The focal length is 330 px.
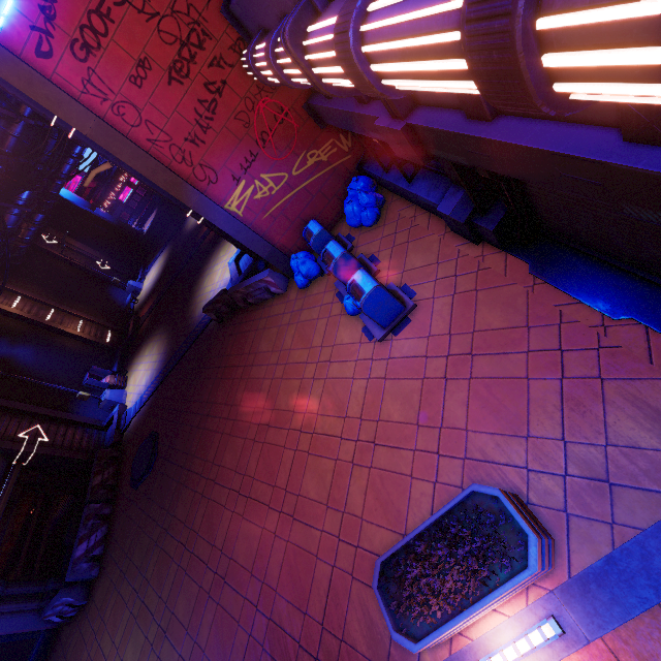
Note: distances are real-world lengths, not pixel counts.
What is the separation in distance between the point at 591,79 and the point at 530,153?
79.4 inches

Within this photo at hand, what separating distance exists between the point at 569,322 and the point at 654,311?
932 millimetres

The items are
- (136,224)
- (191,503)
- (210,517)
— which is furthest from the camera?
(136,224)

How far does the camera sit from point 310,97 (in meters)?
8.48

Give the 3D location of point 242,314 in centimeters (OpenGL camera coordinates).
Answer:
(-343, 62, -1284)

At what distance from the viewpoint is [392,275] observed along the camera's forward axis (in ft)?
26.5

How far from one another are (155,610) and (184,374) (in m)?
7.94

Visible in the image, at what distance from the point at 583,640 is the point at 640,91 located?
517 cm

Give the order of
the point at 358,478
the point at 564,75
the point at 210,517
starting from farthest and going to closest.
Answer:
the point at 210,517, the point at 358,478, the point at 564,75

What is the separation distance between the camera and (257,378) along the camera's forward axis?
10227 millimetres

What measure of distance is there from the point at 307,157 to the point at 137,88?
13.7 ft

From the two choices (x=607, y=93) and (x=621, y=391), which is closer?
(x=607, y=93)

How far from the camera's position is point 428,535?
14.6ft

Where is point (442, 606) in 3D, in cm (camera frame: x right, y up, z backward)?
(136, -334, -400)

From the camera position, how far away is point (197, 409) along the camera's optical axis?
12.0m

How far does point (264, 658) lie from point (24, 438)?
15060mm

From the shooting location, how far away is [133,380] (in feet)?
61.5

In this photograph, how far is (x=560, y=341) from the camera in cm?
502

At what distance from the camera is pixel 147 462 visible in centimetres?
1284

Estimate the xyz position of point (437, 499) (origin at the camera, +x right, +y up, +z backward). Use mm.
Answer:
(1703, -2690, -5266)

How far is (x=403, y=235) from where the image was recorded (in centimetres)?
842

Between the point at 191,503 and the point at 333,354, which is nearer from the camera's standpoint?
the point at 333,354
